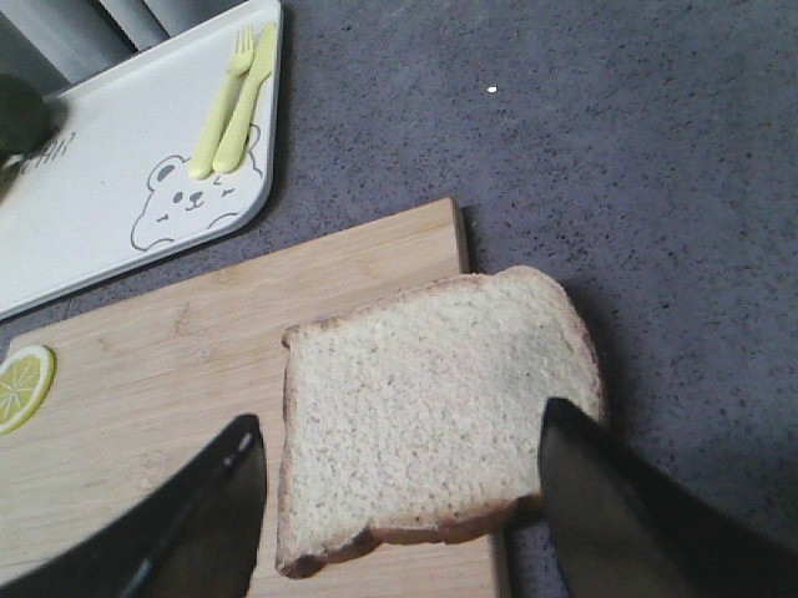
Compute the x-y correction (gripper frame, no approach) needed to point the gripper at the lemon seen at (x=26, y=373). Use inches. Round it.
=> left: 9 in; down: 5 in
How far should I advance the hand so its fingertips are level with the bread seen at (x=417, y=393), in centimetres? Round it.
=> 13 cm
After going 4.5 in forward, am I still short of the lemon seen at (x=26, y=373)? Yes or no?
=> yes
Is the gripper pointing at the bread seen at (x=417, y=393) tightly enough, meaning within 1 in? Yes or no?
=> no
